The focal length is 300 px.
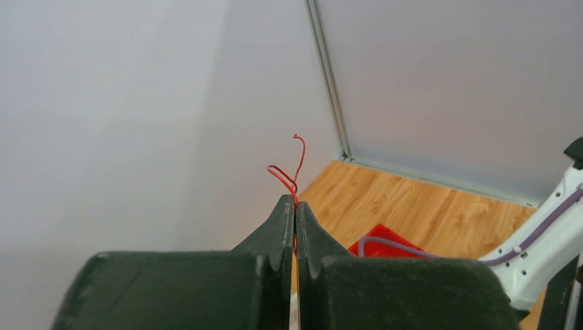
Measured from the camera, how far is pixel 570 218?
0.33m

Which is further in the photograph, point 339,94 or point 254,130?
point 339,94

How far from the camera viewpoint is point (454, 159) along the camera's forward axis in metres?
0.92

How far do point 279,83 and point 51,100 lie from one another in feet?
1.80

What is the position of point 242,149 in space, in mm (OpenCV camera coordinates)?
(-154, -52, 840)

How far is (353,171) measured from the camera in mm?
1087

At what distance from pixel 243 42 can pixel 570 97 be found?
764 millimetres

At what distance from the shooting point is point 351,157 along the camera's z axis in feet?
3.93

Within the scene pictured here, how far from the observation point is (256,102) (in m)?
0.84

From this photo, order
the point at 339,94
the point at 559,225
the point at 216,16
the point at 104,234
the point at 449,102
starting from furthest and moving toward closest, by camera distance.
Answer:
the point at 339,94, the point at 449,102, the point at 216,16, the point at 104,234, the point at 559,225

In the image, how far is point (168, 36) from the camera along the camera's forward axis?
0.62m

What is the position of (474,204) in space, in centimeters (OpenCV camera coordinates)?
(49.8, 10.2, 82.4)

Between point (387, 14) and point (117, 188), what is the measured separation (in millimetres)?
780

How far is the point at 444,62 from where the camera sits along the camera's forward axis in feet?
2.50

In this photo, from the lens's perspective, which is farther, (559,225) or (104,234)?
(104,234)

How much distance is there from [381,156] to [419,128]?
0.21 m

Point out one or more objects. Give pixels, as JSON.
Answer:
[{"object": "single red wire", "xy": [292, 189]}]

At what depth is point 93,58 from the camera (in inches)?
21.13
